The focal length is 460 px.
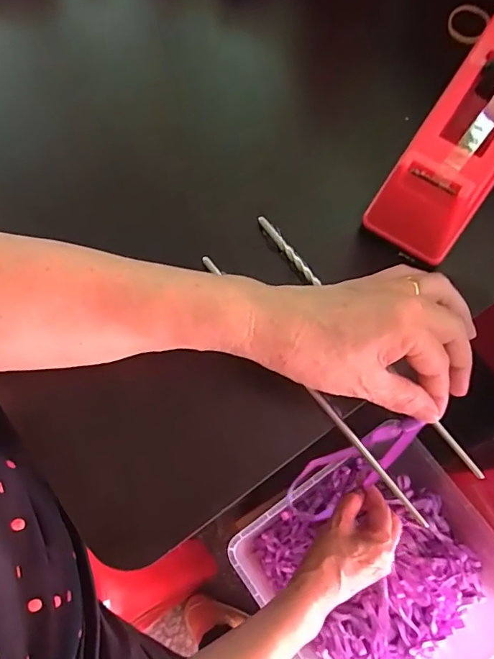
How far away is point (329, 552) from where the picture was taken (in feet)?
1.30

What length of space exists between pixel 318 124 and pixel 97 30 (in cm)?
23.4

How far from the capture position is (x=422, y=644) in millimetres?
578

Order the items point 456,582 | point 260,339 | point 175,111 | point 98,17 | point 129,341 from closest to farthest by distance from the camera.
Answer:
1. point 260,339
2. point 129,341
3. point 98,17
4. point 175,111
5. point 456,582

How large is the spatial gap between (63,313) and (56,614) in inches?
10.48

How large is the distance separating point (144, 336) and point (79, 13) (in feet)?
1.22

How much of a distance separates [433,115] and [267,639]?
39.9cm

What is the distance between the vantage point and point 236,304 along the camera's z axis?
0.847 ft

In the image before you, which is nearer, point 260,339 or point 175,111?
point 260,339

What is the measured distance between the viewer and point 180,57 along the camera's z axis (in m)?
0.50

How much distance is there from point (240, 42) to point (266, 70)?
3.3cm

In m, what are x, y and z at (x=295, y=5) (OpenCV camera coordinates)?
(0.044, -0.287, 0.459)

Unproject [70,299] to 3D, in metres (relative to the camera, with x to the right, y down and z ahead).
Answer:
(-0.098, -0.015, 0.261)

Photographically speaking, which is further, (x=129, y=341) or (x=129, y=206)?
(x=129, y=206)

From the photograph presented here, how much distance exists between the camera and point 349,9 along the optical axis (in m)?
0.46

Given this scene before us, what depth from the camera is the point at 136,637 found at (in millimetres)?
449

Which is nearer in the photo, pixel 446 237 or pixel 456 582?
pixel 446 237

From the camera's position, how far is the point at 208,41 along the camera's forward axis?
48.3 cm

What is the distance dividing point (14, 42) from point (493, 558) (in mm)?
850

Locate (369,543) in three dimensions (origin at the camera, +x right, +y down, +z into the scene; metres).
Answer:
(0.111, 0.195, 0.401)

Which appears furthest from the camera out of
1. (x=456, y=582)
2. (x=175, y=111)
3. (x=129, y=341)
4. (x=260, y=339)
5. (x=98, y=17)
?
(x=456, y=582)

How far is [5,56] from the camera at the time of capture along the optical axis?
47.3 centimetres

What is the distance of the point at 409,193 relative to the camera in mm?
289
